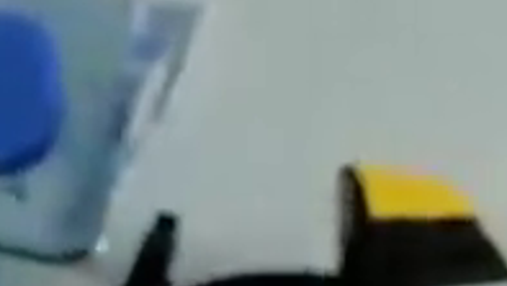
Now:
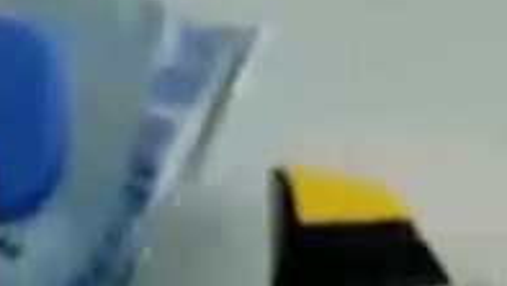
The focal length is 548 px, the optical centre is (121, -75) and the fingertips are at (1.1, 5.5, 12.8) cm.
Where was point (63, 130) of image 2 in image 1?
[57, 95]
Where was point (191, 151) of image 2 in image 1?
[156, 99]
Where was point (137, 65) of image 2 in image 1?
[117, 40]
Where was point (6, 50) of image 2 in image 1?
[8, 38]
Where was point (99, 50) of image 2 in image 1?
[86, 32]
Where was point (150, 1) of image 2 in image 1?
out of view
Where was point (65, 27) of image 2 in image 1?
[58, 15]
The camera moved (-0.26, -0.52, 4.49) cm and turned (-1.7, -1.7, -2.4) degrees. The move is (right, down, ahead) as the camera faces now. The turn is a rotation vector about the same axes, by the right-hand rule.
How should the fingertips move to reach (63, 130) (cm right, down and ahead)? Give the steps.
Match in image 1: (57, 95)
Lens distortion: significant, but it mostly cancels in the depth
With the camera's turn undone = (57, 95) rotated by (1.7, 1.7, 2.4) degrees = (67, 74)
Parallax in y = 74 − 130 = -56 px
Pixels from centre = 74 − (-75) = 149 px
Depth = (focal length × move down − pixels from centre × move ahead) ÷ parallax = (548 × (-0.52) − 149 × 4.49) ÷ (-56) = (-284.96 − 669.01) ÷ (-56) = -953.97 ÷ (-56) = 17.0 cm
Right of the camera ≈ -1.9 cm
Down from the camera ≈ 6.7 cm
From the fingertips = (right, down, depth) − fingertips = (-1.9, 6.7, 17.0) − (1.1, 5.5, 12.8) = (-3.0, 1.2, 4.2) cm
Is that point where the fingertips would close? no
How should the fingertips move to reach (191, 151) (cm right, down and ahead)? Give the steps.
Match in image 1: (156, 99)
Lens distortion: too large to triangulate
Depth ≈ 12.8 cm
Right of the camera ≈ 1.7 cm
Down from the camera ≈ 5.6 cm
From the fingertips = (right, down, depth) − fingertips = (1.7, 5.6, 12.8) − (1.1, 5.5, 12.8) = (0.6, 0.1, 0.0) cm
Is that point where the fingertips would close? yes
